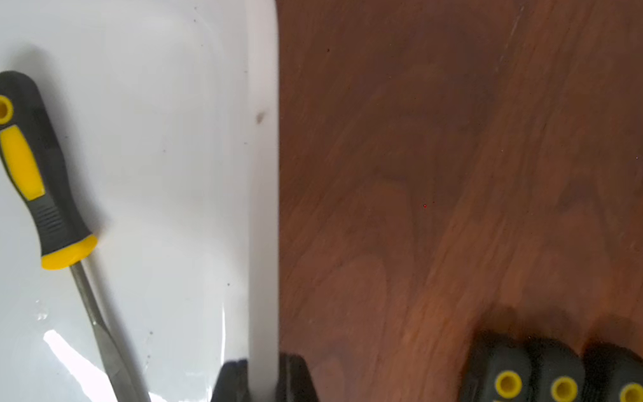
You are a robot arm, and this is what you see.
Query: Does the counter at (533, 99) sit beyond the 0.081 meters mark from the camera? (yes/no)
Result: Yes
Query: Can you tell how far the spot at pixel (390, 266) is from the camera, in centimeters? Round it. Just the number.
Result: 16
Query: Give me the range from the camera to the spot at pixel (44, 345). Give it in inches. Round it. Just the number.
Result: 6
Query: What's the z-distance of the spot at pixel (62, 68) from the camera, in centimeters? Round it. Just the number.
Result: 13
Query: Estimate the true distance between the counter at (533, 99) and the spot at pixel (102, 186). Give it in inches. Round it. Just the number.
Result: 6
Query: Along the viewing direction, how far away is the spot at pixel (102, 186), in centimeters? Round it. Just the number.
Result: 13
